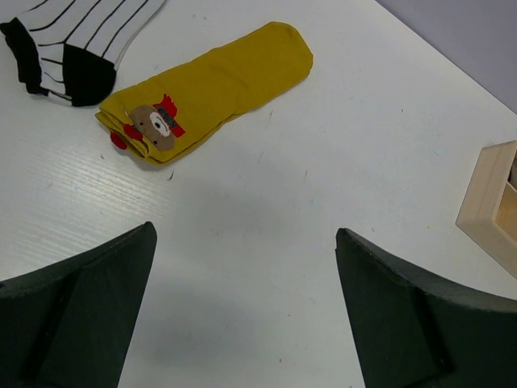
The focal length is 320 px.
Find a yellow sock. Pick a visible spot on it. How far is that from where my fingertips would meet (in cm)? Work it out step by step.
Where the fingertips would meet: at (244, 233), depth ≈ 14.9 cm
Yellow sock: at (219, 85), depth ≈ 36.0 cm
Forward = object depth − fingertip depth = 36.0 − 14.9 = 21.1 cm
Right of the fingertips ≈ -3.7 cm
Down from the fingertips ≈ -14.4 cm
Total distance = √(forward² + right² + down²) = √(21.1² + (-3.7)² + (-14.4)²) = 25.8 cm
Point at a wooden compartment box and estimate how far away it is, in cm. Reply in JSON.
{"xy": [487, 203], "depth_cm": 47.6}
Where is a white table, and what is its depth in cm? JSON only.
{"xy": [339, 137], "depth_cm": 43.1}
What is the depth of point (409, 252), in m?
0.455
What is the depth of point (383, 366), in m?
0.094
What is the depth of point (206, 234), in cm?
34.6
